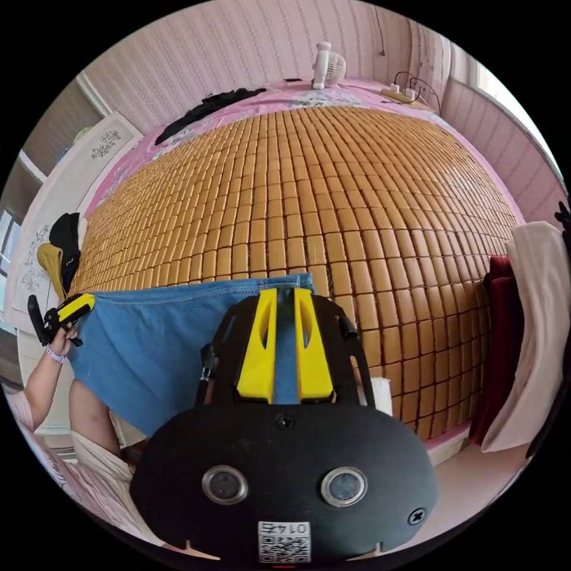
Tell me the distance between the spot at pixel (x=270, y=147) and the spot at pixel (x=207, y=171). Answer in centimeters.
15.7 cm
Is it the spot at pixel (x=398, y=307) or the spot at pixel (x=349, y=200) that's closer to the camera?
the spot at pixel (x=398, y=307)
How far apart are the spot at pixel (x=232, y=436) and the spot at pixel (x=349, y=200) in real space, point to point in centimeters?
27.6 cm
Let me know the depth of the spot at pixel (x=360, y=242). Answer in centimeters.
19.4 cm
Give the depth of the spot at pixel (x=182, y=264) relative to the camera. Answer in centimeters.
23.4 cm
